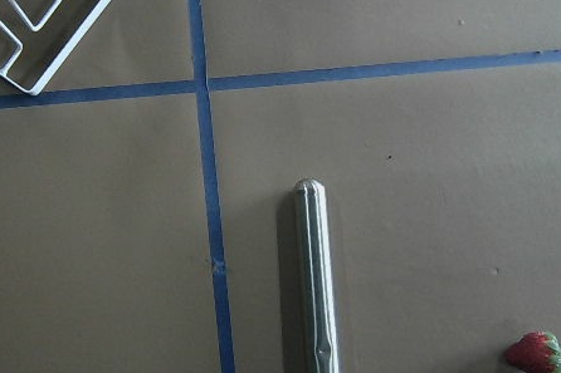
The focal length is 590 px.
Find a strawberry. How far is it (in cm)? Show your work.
Pixel: (536, 354)
Edges: (521, 370), (558, 342)
Apparent size = √((558 − 521)² + (370 − 342)²) = 46 px
Real size ≈ 3.2 cm
Distance from the camera = focal length × real size ÷ apparent size = 590 × 3.2 ÷ 46 = 41.0 cm
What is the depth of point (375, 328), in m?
0.423
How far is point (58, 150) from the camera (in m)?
0.424
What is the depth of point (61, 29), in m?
0.432
